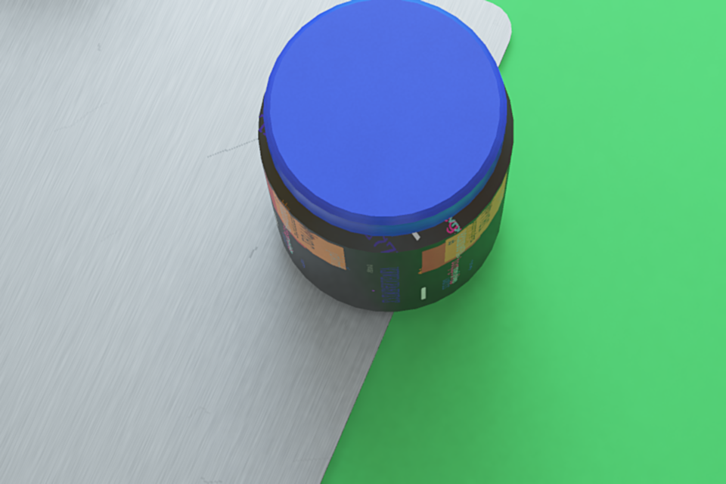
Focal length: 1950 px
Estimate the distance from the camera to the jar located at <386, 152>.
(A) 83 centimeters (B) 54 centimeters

B

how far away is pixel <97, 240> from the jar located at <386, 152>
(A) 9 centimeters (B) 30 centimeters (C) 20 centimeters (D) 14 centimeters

D

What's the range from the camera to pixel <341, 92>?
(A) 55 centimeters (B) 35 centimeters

A

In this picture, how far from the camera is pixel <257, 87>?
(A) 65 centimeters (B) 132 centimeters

A

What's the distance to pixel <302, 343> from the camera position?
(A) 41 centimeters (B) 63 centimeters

B

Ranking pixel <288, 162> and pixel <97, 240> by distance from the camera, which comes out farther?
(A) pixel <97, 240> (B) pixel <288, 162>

A

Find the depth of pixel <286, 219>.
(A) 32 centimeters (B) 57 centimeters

B

